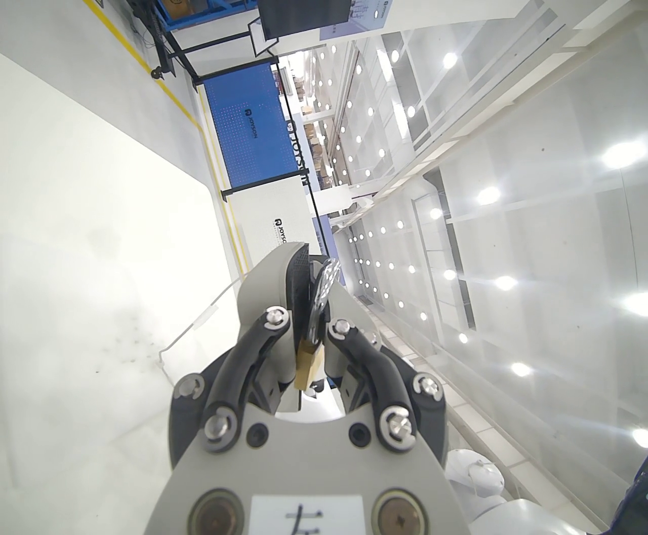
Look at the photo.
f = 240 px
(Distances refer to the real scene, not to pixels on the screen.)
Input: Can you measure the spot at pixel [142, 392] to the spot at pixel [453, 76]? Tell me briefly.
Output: Best guess: 5.42 m.
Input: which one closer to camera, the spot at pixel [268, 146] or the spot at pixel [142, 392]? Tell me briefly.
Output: The spot at pixel [142, 392], by the look of it.
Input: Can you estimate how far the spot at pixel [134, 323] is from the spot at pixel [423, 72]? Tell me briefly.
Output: Roughly 5.78 m.
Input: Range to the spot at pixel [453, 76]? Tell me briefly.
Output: I'd say 3.79 m.
